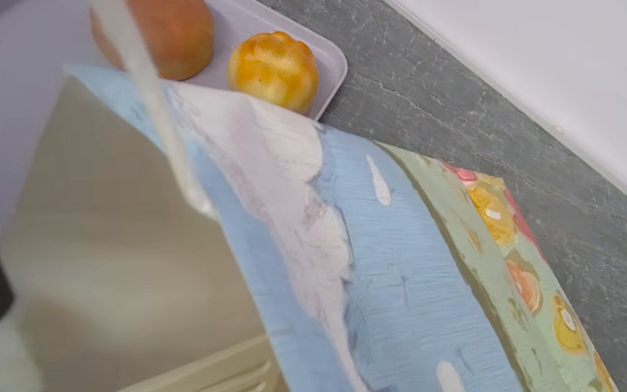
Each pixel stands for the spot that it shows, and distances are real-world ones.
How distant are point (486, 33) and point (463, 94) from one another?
0.270 feet

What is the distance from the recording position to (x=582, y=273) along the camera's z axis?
405mm

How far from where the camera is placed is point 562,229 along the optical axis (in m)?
0.429

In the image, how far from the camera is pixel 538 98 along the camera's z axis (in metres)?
0.518

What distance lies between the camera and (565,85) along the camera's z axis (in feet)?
1.637

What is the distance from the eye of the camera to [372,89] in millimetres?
485

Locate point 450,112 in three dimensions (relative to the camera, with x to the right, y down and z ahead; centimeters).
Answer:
(14.3, -7.9, 48.7)

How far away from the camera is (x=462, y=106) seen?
0.496 m

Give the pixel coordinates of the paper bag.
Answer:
[420,312]

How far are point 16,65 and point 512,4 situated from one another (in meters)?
0.459

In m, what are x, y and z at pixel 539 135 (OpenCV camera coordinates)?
(0.243, -0.059, 0.492)

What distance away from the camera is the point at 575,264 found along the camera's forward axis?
40.9cm

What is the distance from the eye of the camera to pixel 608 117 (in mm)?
482
